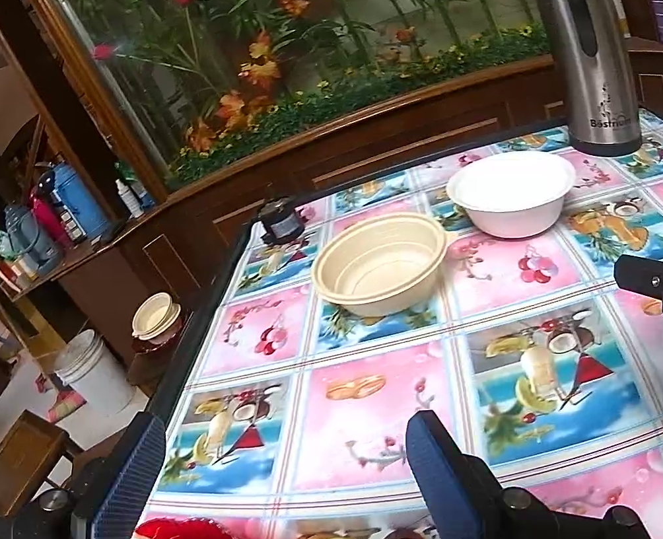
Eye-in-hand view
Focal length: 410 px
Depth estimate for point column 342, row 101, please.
1.304 meters
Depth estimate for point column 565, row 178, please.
0.385 meters
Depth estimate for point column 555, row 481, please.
0.201 meters
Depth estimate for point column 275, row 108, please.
1.325 meters
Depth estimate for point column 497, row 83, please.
1.151 meters
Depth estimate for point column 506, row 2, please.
1.080 meters
